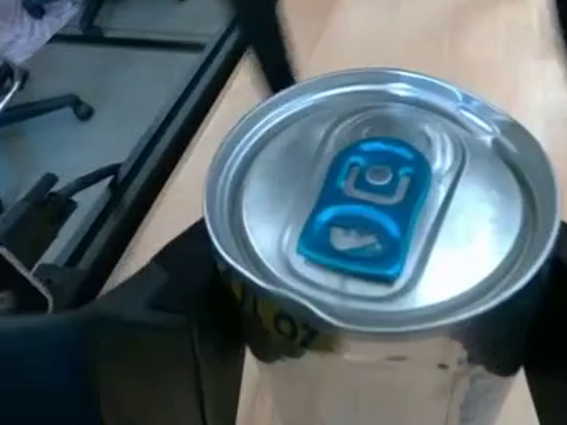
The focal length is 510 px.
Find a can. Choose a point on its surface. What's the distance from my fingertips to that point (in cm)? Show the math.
Where the fingertips would meet: at (372, 231), depth ~ 10.9 cm
Can: at (381, 191), depth ~ 7.5 cm
Ahead = object depth - fingertip depth = 7.5 - 10.9 = -3.4 cm
Right of the fingertips ~ -0.2 cm
Down from the fingertips ~ -1.2 cm
Straight-line distance = sqrt(ahead**2 + right**2 + down**2) = sqrt((-3.4)**2 + (-0.2)**2 + (-1.2)**2) = 3.6 cm
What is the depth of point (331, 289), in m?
0.07
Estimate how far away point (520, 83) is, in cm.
29.7
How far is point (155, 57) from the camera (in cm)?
176.4
